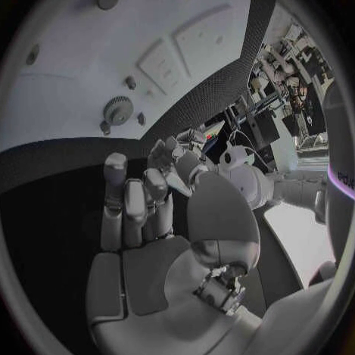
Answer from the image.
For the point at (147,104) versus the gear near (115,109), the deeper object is the point at (147,104).
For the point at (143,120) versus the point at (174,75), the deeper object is the point at (143,120).
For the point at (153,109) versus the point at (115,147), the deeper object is the point at (115,147).
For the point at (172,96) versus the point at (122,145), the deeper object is the point at (122,145).
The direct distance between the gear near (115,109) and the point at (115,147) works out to 16 centimetres.
